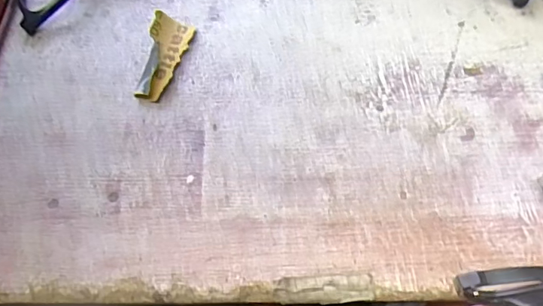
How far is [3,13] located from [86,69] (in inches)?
3.17

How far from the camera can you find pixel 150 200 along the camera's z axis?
11.33 inches

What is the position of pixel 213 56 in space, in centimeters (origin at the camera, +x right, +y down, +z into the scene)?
(-4.1, -6.8, 32.8)

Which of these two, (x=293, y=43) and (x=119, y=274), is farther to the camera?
(x=293, y=43)

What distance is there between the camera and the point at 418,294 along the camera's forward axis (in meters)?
0.266

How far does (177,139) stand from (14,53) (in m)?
0.143

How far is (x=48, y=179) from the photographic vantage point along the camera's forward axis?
294mm

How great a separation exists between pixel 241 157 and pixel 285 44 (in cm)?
9.2

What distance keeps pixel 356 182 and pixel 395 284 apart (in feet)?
0.211

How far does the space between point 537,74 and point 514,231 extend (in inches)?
4.45

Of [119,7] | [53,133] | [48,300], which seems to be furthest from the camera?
[119,7]

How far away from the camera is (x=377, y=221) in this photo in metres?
0.282

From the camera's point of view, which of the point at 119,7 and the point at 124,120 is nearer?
the point at 124,120

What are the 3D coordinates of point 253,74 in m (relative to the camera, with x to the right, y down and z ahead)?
(-0.013, -0.054, 0.323)

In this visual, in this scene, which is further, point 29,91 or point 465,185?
point 29,91

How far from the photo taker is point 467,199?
0.286 meters

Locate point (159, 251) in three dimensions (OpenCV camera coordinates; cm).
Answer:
(-6.7, 5.9, 27.6)

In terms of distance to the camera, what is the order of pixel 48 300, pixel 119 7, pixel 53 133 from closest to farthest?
pixel 48 300 < pixel 53 133 < pixel 119 7

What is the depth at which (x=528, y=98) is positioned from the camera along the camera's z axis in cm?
31.3

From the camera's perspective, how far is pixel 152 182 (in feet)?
0.959

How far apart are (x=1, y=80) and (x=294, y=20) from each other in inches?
8.35

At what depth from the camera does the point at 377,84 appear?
1.044 ft

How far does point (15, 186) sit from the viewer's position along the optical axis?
292 mm
